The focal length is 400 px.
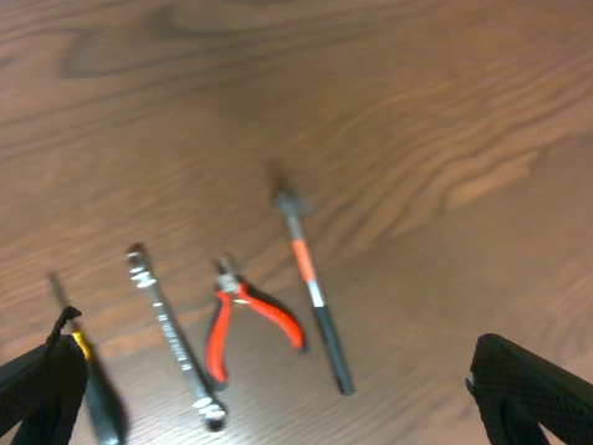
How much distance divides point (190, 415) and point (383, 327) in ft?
0.605

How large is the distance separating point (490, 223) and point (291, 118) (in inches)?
8.64

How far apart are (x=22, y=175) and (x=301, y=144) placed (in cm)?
24.7

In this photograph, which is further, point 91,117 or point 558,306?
point 558,306

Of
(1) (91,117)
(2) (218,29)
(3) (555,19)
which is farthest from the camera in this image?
(3) (555,19)

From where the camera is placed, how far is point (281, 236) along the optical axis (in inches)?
14.41

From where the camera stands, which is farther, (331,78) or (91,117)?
(331,78)

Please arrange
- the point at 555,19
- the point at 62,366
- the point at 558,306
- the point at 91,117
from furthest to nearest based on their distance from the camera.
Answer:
the point at 555,19 > the point at 558,306 > the point at 91,117 > the point at 62,366

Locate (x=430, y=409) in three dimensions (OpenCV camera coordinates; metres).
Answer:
(0.121, 0.169, 0.370)

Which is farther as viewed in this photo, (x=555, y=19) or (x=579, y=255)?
(x=555, y=19)

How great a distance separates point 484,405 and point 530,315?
0.361 m

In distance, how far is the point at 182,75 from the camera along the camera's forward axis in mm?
369

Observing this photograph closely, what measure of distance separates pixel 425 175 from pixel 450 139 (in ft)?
0.155

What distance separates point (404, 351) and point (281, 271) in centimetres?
13.4

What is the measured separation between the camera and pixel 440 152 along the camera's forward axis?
1.329 feet

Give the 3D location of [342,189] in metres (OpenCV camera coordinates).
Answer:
(0.043, -0.031, 0.382)

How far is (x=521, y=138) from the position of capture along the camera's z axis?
1.390ft

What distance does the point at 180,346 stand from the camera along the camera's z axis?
33.8cm

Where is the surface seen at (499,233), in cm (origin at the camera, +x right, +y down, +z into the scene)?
(19.8, 1.0, 40.5)

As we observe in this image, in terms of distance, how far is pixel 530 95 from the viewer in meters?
0.432

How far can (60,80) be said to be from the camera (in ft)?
1.146

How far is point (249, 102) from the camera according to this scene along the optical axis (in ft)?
1.238

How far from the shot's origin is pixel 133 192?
13.71 inches
